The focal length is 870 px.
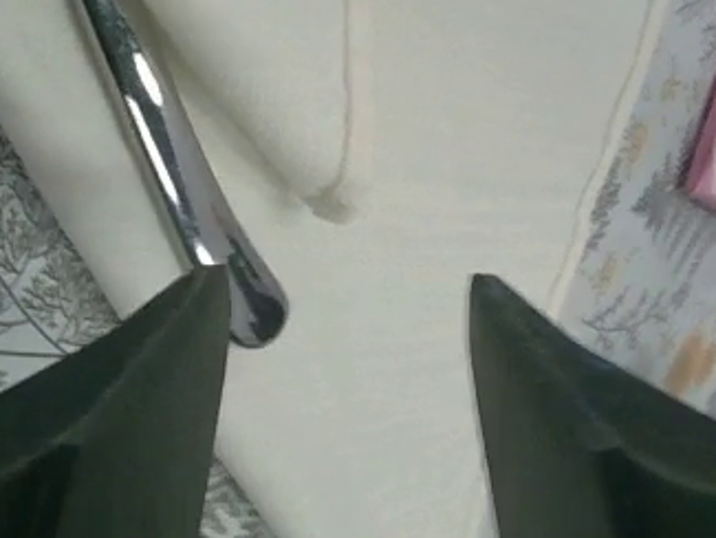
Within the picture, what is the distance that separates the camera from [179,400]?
0.090 meters

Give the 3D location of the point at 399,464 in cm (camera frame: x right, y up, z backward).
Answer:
(1.4, -6.6, -30.3)

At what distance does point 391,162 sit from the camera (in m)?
0.238

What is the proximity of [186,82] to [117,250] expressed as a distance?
3.8 centimetres

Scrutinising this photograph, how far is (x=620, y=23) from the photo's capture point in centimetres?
30.0

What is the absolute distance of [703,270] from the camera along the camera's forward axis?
46.1 centimetres

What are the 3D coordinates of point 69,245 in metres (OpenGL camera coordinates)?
(-0.059, 0.005, -0.178)

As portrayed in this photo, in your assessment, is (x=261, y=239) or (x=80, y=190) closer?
(x=80, y=190)

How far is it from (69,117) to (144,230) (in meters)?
0.032

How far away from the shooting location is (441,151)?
25.3 cm

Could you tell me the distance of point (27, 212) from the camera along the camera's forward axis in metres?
0.168

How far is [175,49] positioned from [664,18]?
0.223 metres

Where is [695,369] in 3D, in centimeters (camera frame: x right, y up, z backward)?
(19.7, -5.8, -51.3)

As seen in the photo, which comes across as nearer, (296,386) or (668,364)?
(296,386)

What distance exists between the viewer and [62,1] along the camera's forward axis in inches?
5.94

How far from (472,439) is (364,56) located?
0.128 metres

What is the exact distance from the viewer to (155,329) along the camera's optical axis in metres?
0.112

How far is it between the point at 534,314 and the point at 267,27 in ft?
0.328

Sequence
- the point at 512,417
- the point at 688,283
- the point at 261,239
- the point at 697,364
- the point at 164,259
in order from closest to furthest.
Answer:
1. the point at 512,417
2. the point at 164,259
3. the point at 261,239
4. the point at 688,283
5. the point at 697,364

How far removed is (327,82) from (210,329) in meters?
0.109

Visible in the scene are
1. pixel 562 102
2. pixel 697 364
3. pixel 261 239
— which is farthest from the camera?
pixel 697 364

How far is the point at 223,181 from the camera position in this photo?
0.648ft

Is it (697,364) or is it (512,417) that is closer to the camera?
(512,417)
